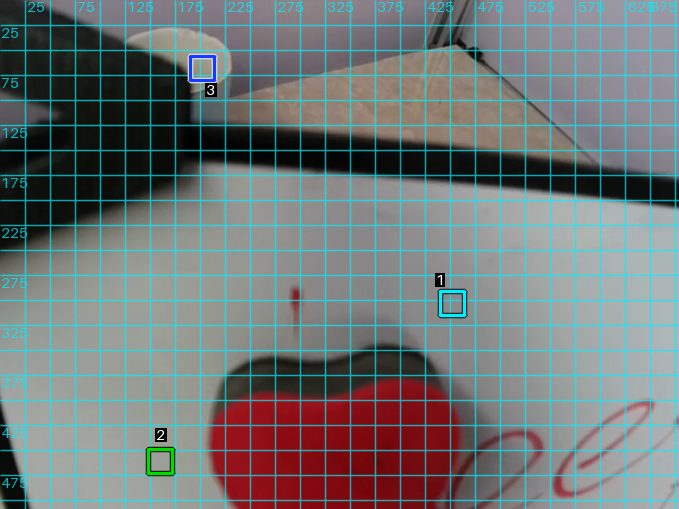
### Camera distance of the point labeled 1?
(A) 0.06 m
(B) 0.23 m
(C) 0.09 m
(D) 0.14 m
(C)

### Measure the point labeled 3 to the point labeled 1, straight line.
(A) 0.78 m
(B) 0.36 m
(B)

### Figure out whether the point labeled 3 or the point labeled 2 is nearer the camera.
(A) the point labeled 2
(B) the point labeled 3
(A)

